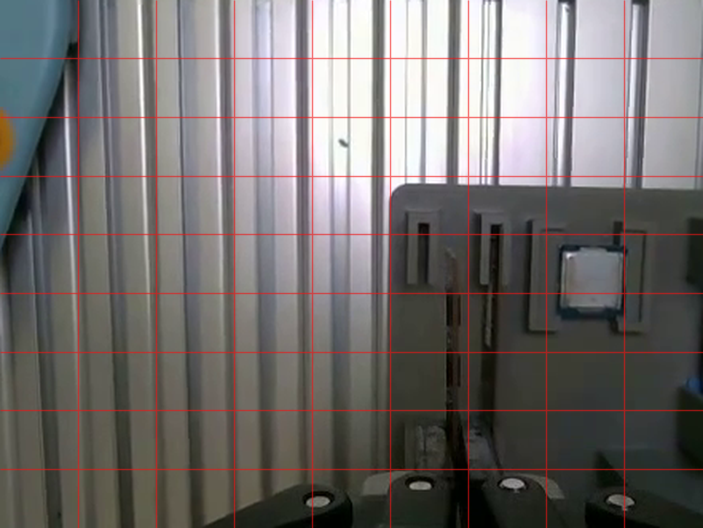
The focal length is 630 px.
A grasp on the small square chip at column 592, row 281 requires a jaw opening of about 1.3 inches.
